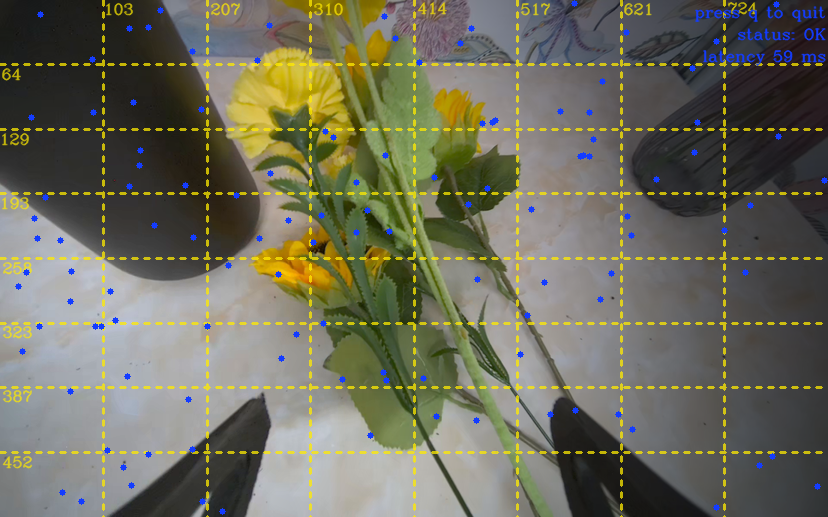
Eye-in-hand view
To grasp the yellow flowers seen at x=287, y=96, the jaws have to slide left.
